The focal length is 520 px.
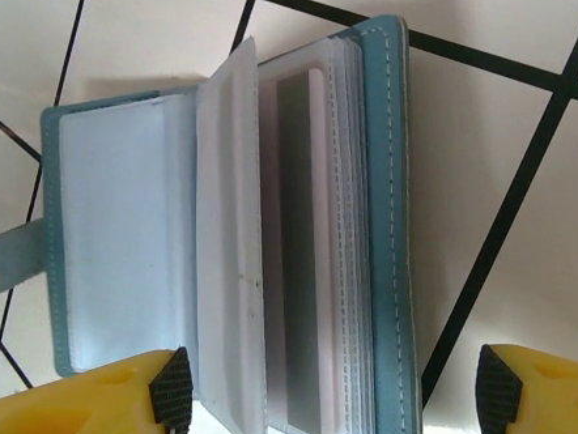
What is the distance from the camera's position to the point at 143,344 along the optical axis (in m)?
0.178

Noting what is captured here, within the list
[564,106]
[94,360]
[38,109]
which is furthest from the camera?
[38,109]

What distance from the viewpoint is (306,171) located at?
11.2cm

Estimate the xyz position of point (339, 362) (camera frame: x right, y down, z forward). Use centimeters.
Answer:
(1.0, 3.0, 10.7)

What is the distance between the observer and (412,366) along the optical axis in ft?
0.347

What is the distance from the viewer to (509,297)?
4.51 inches

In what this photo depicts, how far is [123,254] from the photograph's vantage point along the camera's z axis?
18.0cm

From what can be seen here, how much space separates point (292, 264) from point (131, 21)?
136 mm

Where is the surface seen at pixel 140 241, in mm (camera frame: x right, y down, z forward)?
(-49, 8, 176)

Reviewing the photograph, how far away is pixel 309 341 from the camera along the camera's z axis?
0.112 metres

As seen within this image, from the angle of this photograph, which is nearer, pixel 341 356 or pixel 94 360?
pixel 341 356

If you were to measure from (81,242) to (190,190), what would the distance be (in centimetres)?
5.3

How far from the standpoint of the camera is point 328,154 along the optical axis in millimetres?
108

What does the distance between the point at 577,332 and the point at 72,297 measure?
165 mm

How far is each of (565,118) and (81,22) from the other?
19.9 cm

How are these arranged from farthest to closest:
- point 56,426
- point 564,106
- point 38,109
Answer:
point 38,109
point 564,106
point 56,426

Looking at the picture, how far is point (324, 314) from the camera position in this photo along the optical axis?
0.356ft

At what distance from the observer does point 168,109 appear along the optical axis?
6.64 inches

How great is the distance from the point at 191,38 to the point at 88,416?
140 mm

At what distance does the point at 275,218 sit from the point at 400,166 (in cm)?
3.3

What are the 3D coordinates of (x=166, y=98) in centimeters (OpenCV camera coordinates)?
(-4.0, -3.9, 17.0)

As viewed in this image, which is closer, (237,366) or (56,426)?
(56,426)

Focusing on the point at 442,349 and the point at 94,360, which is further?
the point at 94,360
